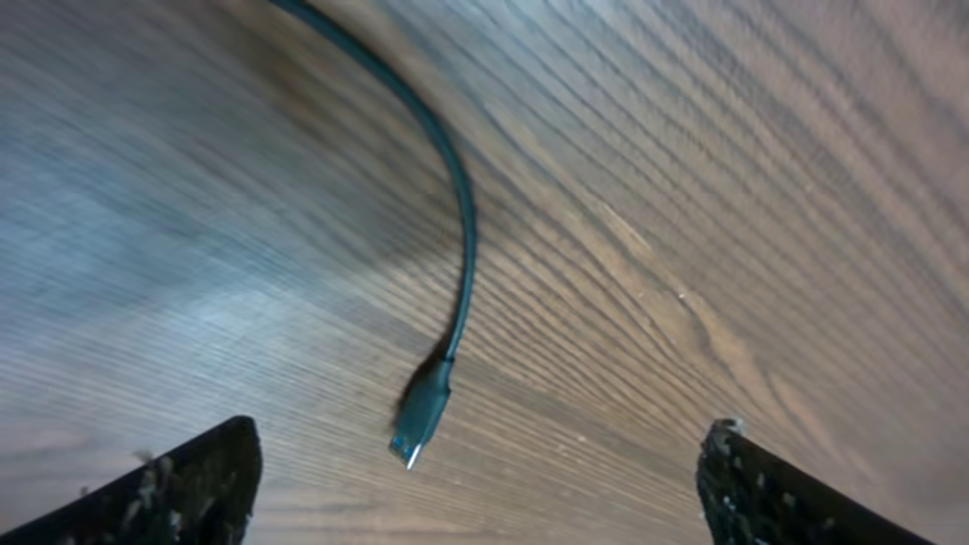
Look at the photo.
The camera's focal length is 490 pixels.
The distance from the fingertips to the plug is 3 inches.
